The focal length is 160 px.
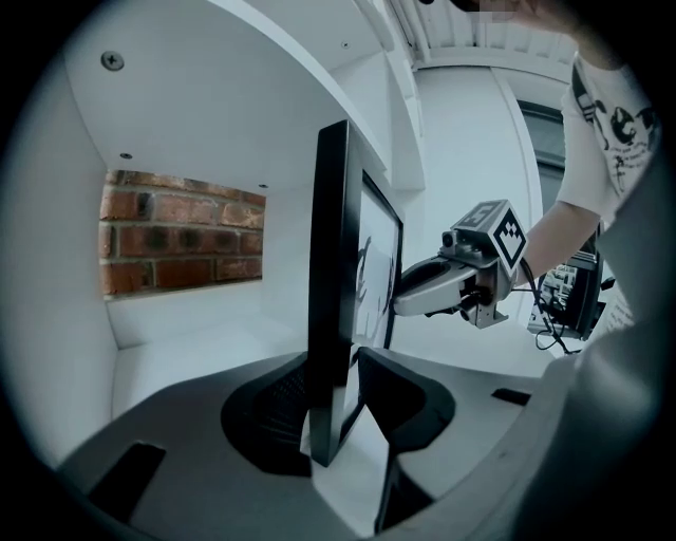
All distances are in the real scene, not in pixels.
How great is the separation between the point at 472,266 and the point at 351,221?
0.508 ft

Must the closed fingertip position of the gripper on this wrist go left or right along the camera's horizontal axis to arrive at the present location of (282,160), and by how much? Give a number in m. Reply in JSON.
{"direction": "left", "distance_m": 0.072}

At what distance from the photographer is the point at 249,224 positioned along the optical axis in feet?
1.13

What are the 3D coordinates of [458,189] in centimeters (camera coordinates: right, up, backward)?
(59.7, 39.8, -63.8)

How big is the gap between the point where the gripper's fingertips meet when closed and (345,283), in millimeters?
53

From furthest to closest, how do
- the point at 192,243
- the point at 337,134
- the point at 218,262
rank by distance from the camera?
the point at 218,262 → the point at 192,243 → the point at 337,134

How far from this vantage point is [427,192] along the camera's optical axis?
71.9 cm

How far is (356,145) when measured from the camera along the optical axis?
0.08 meters

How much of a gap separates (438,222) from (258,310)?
2.784ft

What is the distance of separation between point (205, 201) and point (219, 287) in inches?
7.13

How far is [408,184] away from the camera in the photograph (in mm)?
758

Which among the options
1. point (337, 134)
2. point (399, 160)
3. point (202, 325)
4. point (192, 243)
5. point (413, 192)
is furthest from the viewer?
point (413, 192)

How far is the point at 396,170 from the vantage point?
566 millimetres

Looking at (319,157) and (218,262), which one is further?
(218,262)

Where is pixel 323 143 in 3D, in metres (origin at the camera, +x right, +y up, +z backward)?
(-0.009, 0.073, -0.078)

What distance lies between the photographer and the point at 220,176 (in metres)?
0.17

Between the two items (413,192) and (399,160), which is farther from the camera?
(413,192)

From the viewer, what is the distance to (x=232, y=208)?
302mm

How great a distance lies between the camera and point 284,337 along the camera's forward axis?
0.804ft

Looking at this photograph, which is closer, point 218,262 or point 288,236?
point 288,236

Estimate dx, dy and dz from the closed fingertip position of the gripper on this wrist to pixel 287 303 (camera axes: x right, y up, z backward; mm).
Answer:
(-95, -5, -151)

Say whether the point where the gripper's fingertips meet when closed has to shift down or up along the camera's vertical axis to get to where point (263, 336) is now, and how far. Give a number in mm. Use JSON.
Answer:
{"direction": "down", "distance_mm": 55}

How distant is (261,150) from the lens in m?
0.13

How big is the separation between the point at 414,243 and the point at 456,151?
553 millimetres

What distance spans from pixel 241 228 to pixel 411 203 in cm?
79.2

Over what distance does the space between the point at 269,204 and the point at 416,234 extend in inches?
29.19

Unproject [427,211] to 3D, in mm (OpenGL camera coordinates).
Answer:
(453, 297, -735)
